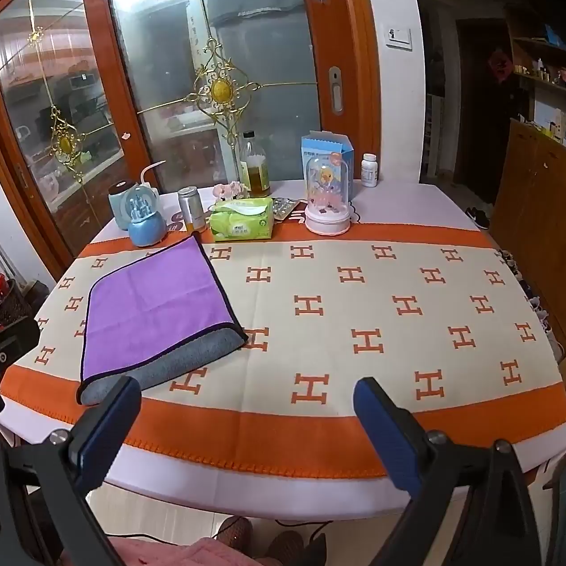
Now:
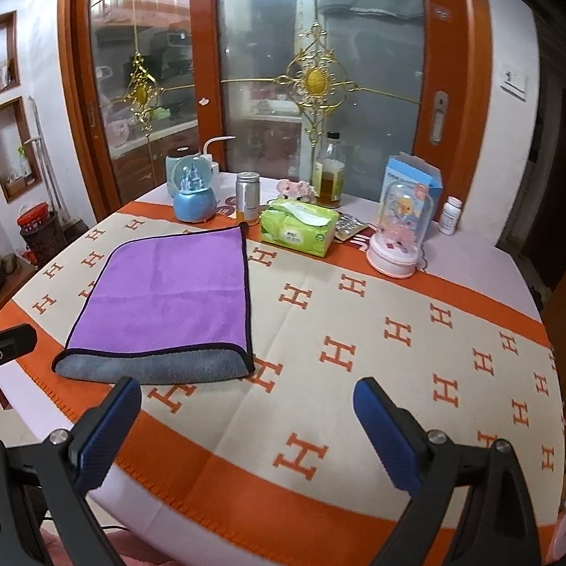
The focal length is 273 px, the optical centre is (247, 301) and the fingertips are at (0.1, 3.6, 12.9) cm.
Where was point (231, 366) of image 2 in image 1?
[229, 340]
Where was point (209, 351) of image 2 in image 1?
[207, 335]
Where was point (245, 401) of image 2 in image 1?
[249, 364]
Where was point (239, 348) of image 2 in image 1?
[230, 324]
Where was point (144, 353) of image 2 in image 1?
[154, 357]
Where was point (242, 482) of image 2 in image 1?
[274, 425]
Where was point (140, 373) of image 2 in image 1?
[157, 374]
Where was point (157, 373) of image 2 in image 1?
[171, 369]
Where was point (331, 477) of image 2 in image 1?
[340, 395]
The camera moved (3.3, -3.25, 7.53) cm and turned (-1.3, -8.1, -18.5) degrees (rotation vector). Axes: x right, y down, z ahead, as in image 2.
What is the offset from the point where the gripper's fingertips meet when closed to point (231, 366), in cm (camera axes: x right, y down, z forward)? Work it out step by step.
Same point in image 1: (229, 340)
Lens distortion: small
Without the rotation = (229, 340) rotated by (1.3, 8.1, 18.5) degrees = (257, 332)
Shift in y = 332 - 366 = -34 px
Pixels from centre = 332 - 301 = 31 px
Depth = (focal length * move down - pixels from centre * move ahead) / shift = (273 * (-3.25) - 31 * 7.53) / (-34) = (-887.25 - 233.43) / (-34) = -1120.68 / (-34) = 33.0 cm
Right of the camera ≈ -1.9 cm
Down from the camera ≈ 8.0 cm
Offset = (right, down, depth) - fingertips = (-1.9, 8.0, 33.0) - (0.1, 3.6, 12.9) = (-2.0, 4.4, 20.1) cm
If I closed now, would that point be between the fingertips? no
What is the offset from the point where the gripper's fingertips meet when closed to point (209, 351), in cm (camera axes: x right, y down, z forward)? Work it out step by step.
Same point in image 1: (207, 335)
Lens distortion: small
Without the rotation = (207, 335) rotated by (1.3, 8.1, 18.5) degrees = (238, 320)
Shift in y = 320 - 351 = -31 px
Pixels from centre = 320 - 301 = 19 px
Depth = (focal length * move down - pixels from centre * move ahead) / shift = (273 * (-3.25) - 19 * 7.53) / (-31) = (-887.25 - 143.07) / (-31) = -1030.32 / (-31) = 33.2 cm
Right of the camera = (x - centre x) * depth / focal length = (209 - 247) * 33.2 / 273 = -4.6 cm
Down from the camera = (y - centre y) * depth / focal length = (351 - 301) * 33.2 / 273 = 6.1 cm
Offset = (right, down, depth) - fingertips = (-4.6, 6.1, 33.2) - (0.1, 3.6, 12.9) = (-4.7, 2.5, 20.3) cm
If I closed now, would that point be between the fingertips? no
